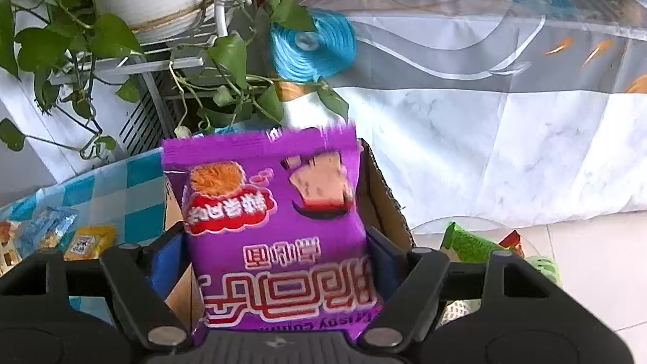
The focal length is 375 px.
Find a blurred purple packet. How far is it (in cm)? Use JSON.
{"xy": [271, 220], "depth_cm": 11.7}
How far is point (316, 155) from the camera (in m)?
0.133
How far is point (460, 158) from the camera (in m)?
0.499
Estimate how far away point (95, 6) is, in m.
0.329
